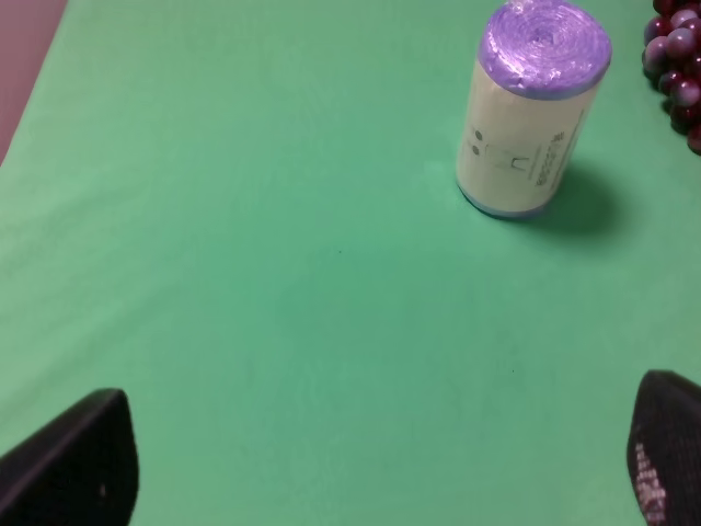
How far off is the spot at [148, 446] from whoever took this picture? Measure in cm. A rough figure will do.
Approximately 34 cm
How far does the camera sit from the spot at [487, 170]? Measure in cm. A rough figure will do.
Approximately 38 cm
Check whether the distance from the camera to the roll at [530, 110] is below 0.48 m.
Yes
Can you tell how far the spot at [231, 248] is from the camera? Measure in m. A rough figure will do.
Approximately 0.40 m
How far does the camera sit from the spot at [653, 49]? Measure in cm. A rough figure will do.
Approximately 44 cm
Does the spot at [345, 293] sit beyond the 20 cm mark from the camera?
Yes
